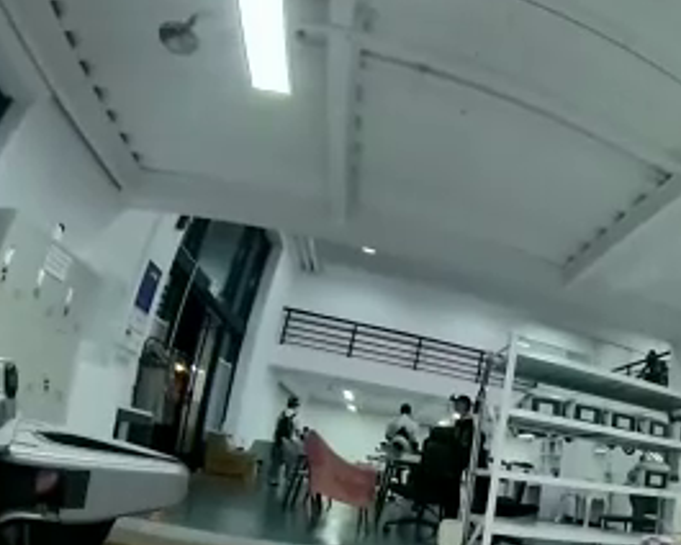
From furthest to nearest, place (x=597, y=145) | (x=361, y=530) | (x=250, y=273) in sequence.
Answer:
(x=250, y=273), (x=361, y=530), (x=597, y=145)

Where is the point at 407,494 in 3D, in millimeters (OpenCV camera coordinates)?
(542, 2228, 3581)

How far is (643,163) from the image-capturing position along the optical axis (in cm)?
194.6

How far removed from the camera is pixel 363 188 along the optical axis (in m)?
3.212

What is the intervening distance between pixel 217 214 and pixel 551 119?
261.9 cm

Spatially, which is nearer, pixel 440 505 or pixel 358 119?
pixel 358 119

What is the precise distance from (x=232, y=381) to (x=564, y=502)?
5.947 meters

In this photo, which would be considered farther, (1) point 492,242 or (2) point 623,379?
(1) point 492,242

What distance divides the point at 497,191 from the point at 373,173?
88.2 centimetres

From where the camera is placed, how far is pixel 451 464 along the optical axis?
3.493m

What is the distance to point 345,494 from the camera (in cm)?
327.4

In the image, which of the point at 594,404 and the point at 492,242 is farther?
the point at 492,242

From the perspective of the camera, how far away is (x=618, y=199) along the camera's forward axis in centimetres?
226.7

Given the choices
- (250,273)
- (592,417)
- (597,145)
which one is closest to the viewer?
(597,145)

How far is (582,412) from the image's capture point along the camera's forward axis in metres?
2.313

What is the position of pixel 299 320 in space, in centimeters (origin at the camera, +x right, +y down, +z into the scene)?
(-68.1, 75.3, 686.2)

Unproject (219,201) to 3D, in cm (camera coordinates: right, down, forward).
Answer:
(-99.2, -59.3, 360.4)

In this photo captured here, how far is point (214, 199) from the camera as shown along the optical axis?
11.860 ft

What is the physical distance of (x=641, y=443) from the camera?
2.170 m

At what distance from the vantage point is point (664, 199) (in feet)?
6.270

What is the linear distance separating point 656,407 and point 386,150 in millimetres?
3041

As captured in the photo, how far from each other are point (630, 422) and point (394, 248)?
2.391 meters

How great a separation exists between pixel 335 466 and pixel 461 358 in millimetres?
3511
